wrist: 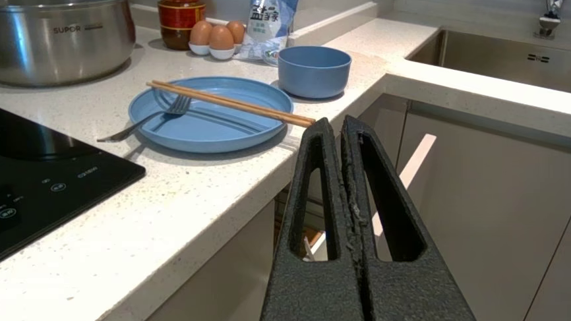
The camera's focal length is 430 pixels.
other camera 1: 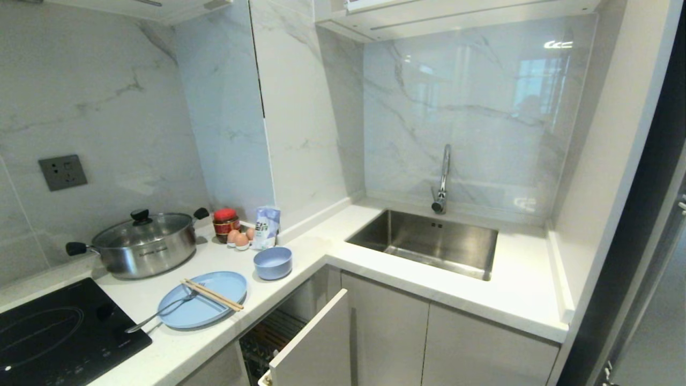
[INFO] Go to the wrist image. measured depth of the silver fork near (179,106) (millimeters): 577
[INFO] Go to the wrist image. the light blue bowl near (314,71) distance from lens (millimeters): 612
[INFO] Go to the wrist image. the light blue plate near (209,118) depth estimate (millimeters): 562
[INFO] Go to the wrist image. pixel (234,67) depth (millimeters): 763
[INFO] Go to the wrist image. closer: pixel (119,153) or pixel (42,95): pixel (119,153)
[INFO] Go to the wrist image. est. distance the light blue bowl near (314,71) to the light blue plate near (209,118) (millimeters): 166
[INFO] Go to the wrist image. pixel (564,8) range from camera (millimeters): 1081
